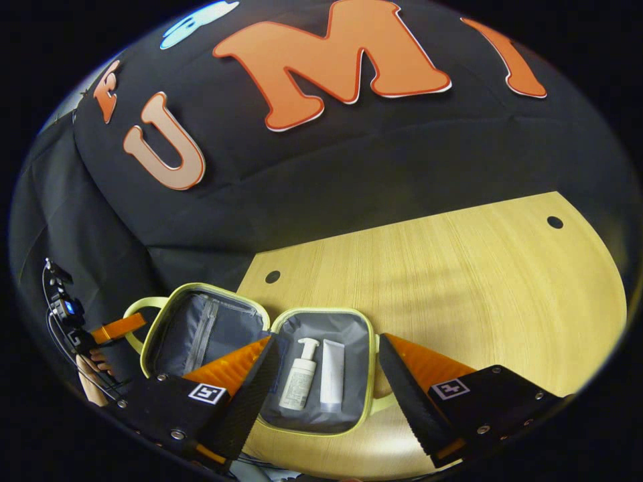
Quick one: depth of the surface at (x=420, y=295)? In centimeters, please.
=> 42.1 centimetres
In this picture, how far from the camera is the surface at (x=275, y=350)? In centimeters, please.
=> 13.7 centimetres
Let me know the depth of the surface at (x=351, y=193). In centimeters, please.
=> 51.8 centimetres
